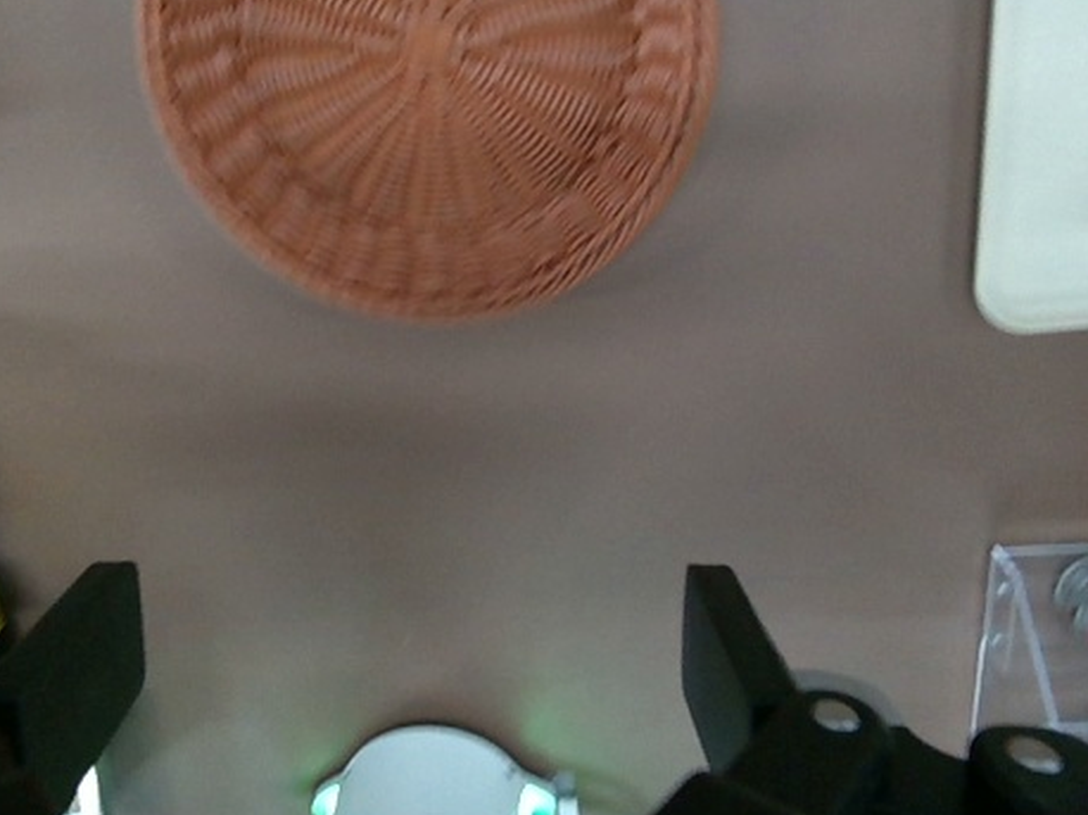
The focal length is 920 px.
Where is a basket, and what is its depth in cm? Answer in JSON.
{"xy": [428, 15], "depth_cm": 49.6}
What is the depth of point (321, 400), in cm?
60.1
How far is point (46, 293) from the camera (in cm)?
58.8
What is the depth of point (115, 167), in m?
0.55
